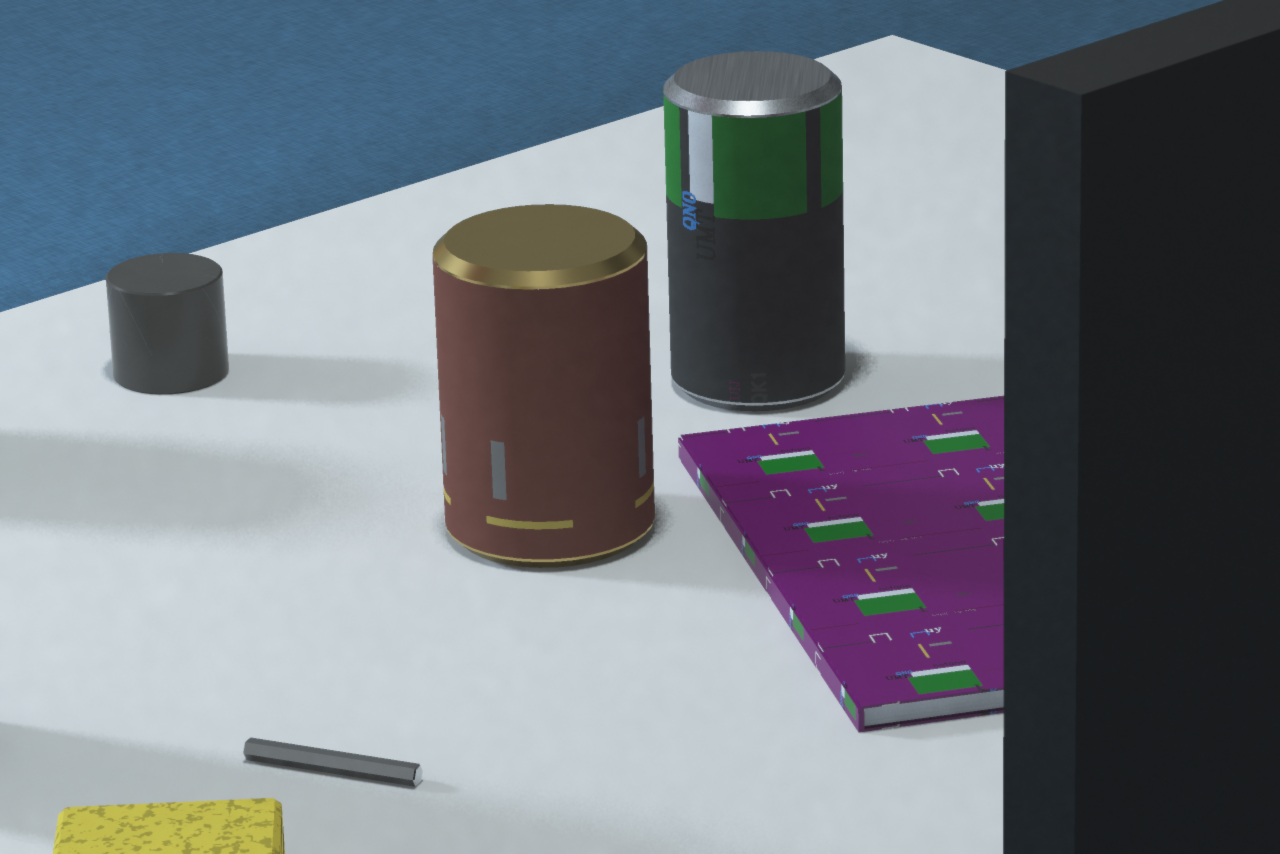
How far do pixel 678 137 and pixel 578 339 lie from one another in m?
0.15

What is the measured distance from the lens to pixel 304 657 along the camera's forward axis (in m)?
1.57

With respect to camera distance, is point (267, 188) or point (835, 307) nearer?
point (835, 307)

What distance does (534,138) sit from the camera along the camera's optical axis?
3.91m

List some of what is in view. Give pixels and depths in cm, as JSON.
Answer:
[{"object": "cylinder", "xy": [167, 323], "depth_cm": 177.4}]

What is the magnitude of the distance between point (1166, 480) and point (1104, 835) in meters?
0.07

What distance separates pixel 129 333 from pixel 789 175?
0.26 m

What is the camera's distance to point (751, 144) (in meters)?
1.71

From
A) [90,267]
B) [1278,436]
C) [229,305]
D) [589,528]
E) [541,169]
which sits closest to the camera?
[1278,436]

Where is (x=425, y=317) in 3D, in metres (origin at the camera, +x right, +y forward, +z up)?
(-0.085, 1.853, 0.043)

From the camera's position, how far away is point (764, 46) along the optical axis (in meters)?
4.12

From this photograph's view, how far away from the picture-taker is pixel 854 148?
2.02m

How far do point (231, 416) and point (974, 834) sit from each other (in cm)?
43.3

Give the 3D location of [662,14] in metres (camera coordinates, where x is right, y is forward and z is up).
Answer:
(0.020, 4.214, 0.370)

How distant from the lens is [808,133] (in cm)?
171.4

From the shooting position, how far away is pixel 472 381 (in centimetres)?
160.8

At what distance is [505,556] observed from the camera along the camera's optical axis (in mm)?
1627

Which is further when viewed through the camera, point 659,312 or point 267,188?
point 267,188
